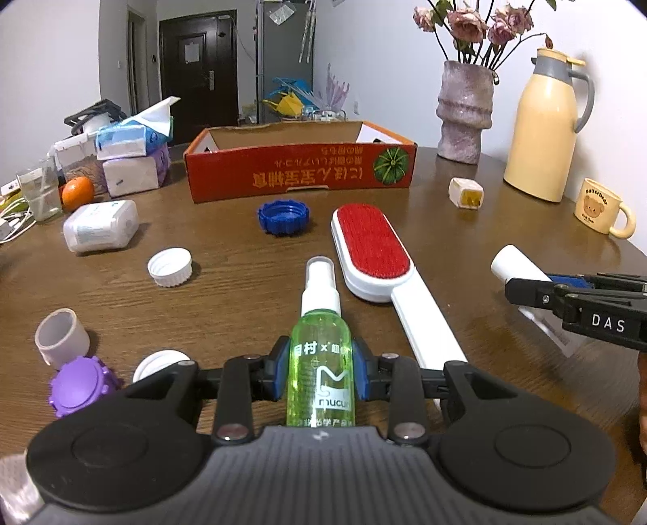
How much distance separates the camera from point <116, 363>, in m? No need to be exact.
roughly 0.17 meters
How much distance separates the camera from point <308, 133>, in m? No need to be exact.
roughly 0.58 meters
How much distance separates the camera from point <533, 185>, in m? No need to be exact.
roughly 0.47 meters
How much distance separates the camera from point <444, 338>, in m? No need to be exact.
roughly 0.17 meters
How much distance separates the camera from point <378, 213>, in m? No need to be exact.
roughly 0.30 meters
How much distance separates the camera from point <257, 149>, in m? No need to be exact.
roughly 0.36 meters
